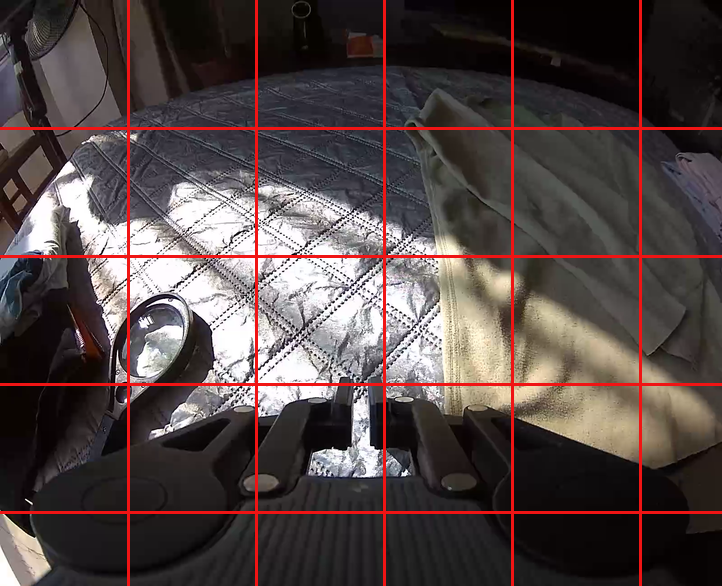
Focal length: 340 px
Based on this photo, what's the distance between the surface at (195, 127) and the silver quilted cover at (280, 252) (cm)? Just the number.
31.4
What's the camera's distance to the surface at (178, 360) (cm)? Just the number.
18.8
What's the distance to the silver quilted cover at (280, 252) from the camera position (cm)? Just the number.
24.6
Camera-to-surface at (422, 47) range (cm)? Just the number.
100.8
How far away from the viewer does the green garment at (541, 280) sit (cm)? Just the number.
21.9
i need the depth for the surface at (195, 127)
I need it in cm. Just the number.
39.1
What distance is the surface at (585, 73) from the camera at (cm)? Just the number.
76.8
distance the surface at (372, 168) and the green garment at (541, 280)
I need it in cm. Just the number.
18.5
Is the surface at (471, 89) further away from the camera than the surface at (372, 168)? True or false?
True
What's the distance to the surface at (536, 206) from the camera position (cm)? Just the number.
25.9
